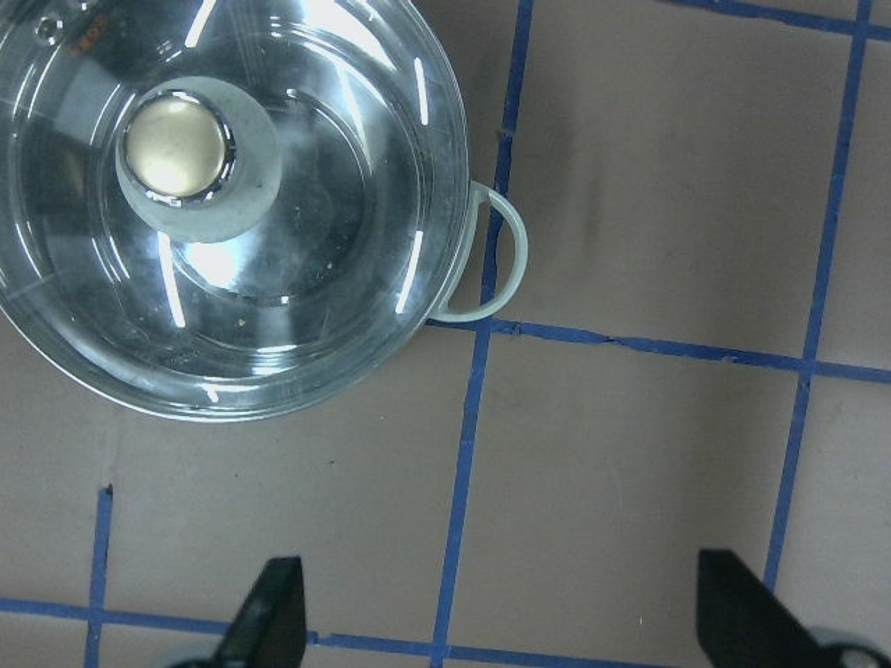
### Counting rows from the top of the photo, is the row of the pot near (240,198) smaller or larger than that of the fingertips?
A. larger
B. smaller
B

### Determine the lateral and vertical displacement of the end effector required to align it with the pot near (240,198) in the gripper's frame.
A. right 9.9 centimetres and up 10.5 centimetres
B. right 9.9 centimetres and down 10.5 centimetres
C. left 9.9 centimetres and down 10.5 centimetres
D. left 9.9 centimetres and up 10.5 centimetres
D

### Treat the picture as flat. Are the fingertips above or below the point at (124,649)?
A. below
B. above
B

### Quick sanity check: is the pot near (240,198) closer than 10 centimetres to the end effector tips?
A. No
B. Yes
A

